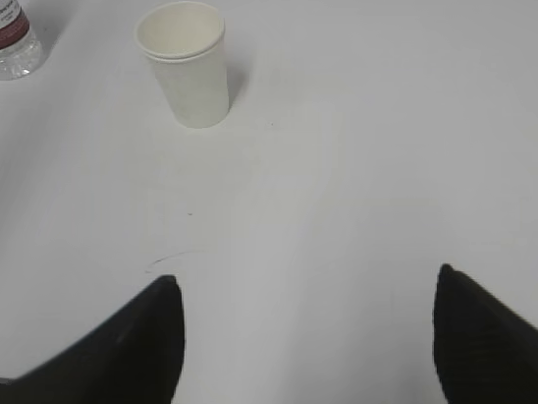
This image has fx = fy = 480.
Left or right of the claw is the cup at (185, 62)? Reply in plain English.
Measured against the claw, the cup at (185, 62) lies left.
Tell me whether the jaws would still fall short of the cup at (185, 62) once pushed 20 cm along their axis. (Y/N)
Y
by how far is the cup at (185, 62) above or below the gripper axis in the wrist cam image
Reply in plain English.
Viewed through the wrist-mounted camera, the cup at (185, 62) is displaced vertically from the gripper's boresight by 1.8 cm up.
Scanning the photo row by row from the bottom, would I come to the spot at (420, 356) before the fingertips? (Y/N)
Y.
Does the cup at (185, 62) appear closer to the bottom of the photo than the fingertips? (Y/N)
N.
